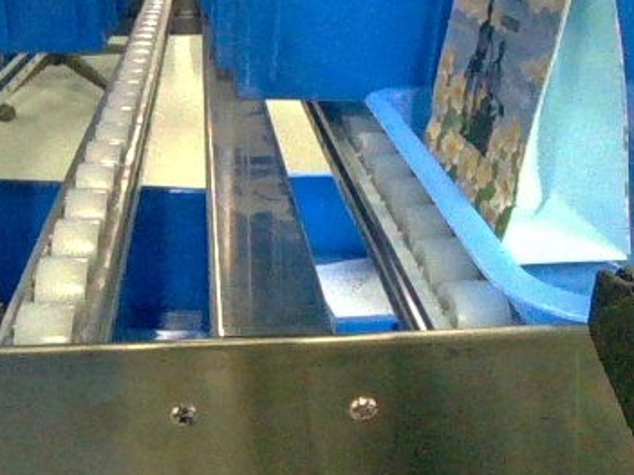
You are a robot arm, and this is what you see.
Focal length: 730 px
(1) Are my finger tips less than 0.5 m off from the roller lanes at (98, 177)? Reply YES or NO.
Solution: YES
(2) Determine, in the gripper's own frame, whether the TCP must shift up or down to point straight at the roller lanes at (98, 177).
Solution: down
